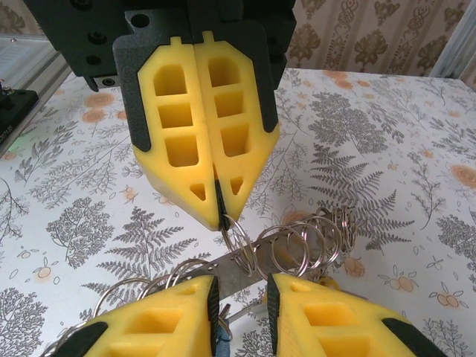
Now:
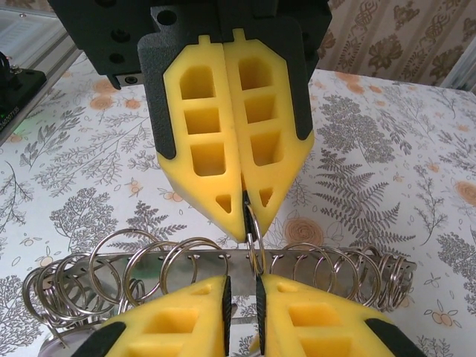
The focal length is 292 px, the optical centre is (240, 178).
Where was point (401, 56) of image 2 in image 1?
[386, 50]
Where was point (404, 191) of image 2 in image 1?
[400, 178]
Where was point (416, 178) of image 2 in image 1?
[410, 165]
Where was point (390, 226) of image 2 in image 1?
[388, 213]
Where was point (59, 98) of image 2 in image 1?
[51, 115]
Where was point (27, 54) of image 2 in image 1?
[18, 76]
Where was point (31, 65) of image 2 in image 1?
[23, 85]
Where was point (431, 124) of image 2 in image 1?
[421, 113]
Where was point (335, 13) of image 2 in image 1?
[317, 13]
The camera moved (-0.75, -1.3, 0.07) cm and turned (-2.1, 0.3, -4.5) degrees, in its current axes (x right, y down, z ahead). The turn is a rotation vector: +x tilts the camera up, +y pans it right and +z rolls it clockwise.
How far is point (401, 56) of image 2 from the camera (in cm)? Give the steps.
Match in image 1: (386, 50)
Lens distortion: small
With the camera's turn undone = (386, 50) rotated by (2.1, -0.3, 4.5) degrees = (397, 49)
Disparity in y = 49 − 56 = -7 px, too small to triangulate
Depth by eye ≈ 58.9 cm
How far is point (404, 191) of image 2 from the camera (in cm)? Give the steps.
Match in image 1: (400, 178)
Lens distortion: small
With the camera's turn undone = (400, 178) rotated by (2.1, -0.3, 4.5) degrees = (398, 180)
Disparity in y = 180 − 191 = -11 px
Pixels from centre = 180 − 178 = 2 px
Depth = (focal length × move down − pixels from centre × move ahead) ÷ disparity = (292 × (-1.3) − 2 × 0.07) ÷ (-11) = (-379.6 − 0.14) ÷ (-11) = -379.74 ÷ (-11) = 34.5 cm
